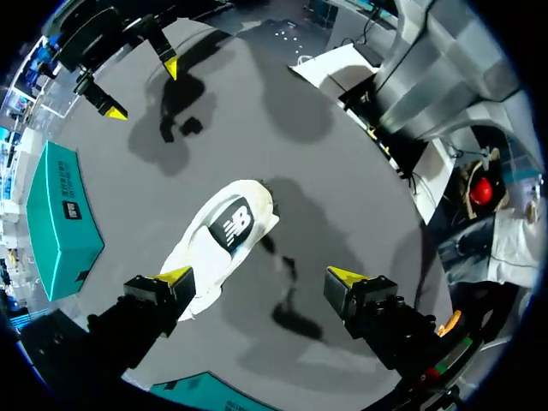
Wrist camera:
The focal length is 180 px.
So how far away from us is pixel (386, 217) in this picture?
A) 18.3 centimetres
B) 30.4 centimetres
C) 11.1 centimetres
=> B
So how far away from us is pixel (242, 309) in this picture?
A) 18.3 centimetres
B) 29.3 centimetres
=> B
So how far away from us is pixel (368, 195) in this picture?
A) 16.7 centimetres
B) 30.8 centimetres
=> B
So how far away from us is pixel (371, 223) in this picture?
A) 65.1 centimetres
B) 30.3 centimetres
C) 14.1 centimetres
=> B
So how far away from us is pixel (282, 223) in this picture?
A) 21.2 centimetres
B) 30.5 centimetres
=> B
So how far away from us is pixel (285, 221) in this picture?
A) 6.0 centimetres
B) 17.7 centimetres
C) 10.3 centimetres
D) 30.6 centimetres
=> D
